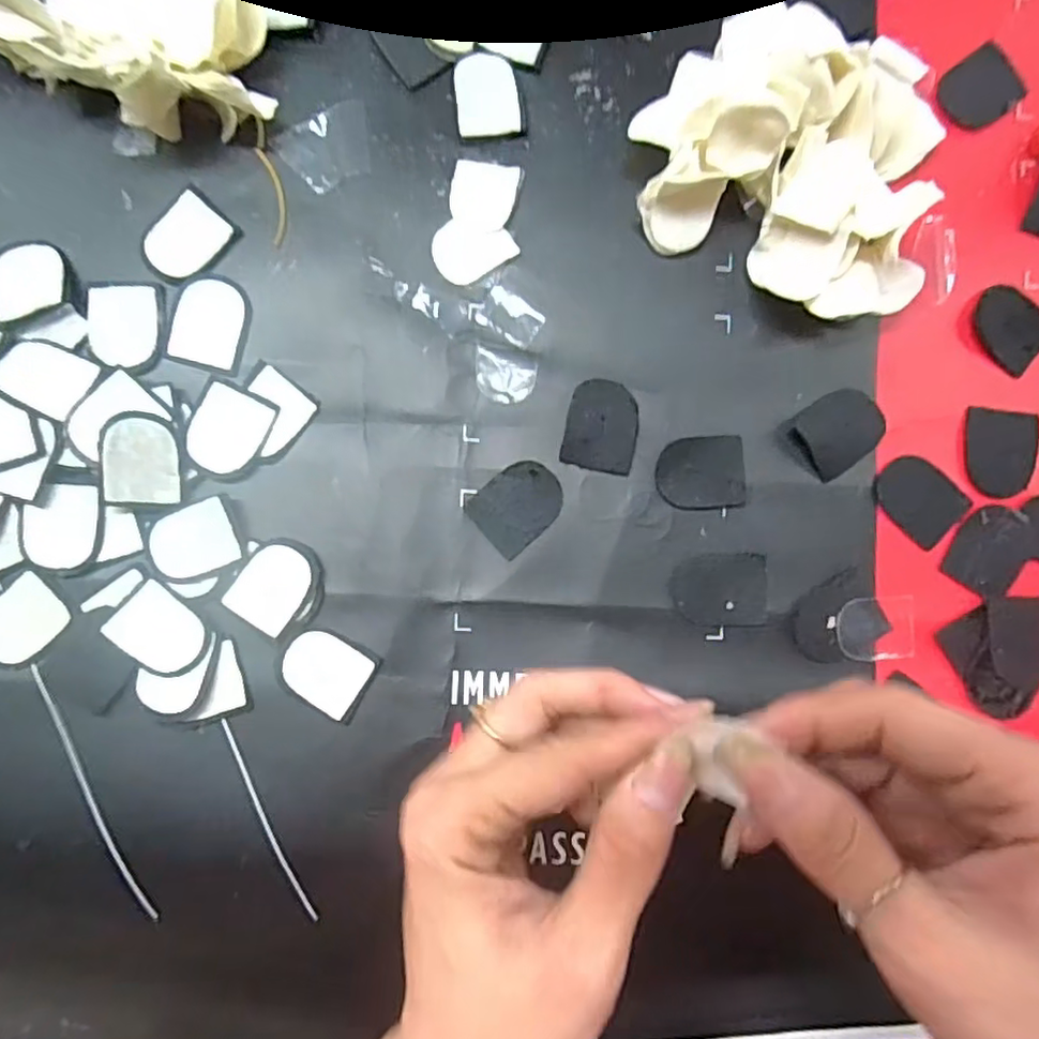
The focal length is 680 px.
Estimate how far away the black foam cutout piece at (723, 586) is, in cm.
25.5
